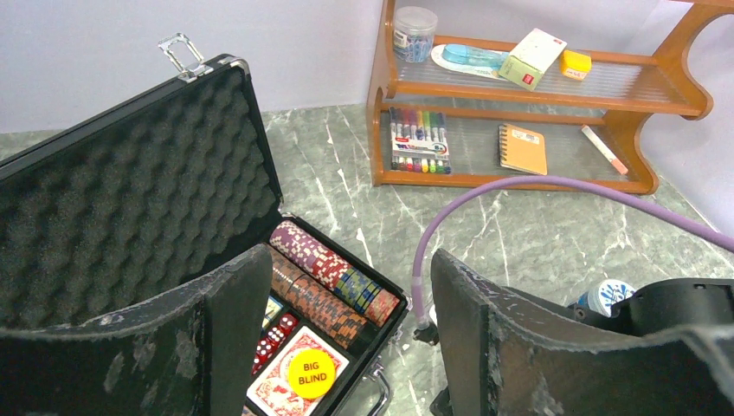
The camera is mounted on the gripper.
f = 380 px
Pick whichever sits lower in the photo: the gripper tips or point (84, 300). point (84, 300)
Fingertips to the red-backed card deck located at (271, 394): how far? approx. 30cm
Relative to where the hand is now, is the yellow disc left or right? left
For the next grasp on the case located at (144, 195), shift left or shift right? left
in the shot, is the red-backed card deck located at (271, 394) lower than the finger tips yes
